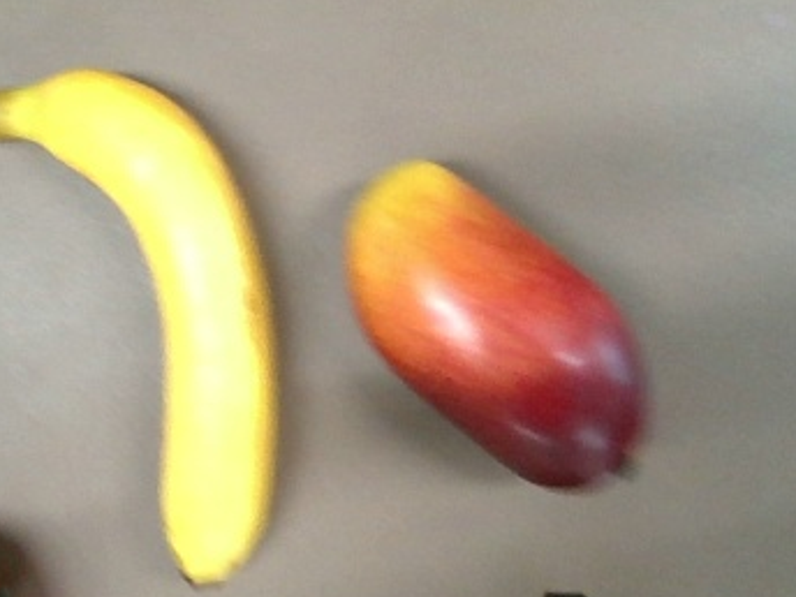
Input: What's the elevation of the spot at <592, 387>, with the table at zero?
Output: ~5.4 centimetres.
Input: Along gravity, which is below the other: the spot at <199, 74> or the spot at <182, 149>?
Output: The spot at <199, 74>.
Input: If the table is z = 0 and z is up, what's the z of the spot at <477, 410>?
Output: ~5.0 centimetres.
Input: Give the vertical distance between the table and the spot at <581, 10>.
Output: ~0.0 centimetres.
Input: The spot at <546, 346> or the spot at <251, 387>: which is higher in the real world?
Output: The spot at <546, 346>.
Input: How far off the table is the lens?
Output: ~32.5 centimetres.
